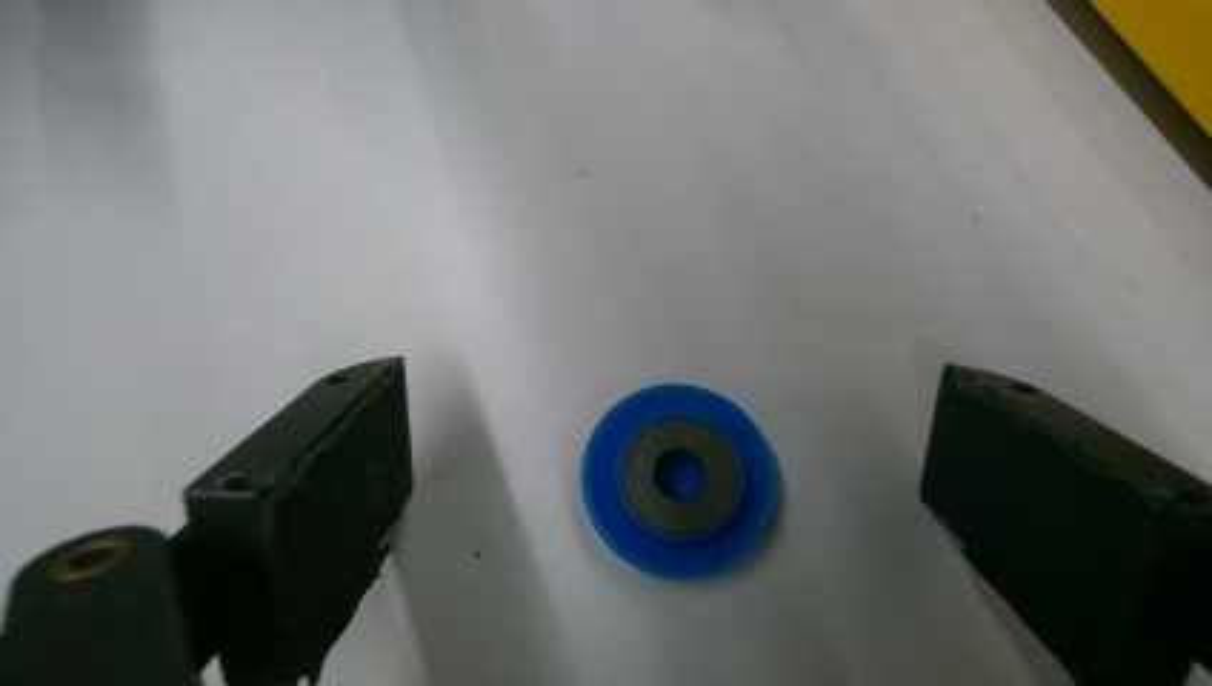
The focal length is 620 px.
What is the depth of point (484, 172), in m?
0.124
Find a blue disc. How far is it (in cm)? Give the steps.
Pixel: (670, 555)
Edges: (581, 480), (776, 480)
Size in the image = 776 - 581 = 195 px
True size: about 3.0 cm
Depth = focal length * true size / size in the image = 620 * 3.0 / 195 = 9.5 cm
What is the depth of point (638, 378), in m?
0.108
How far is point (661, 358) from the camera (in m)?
0.109
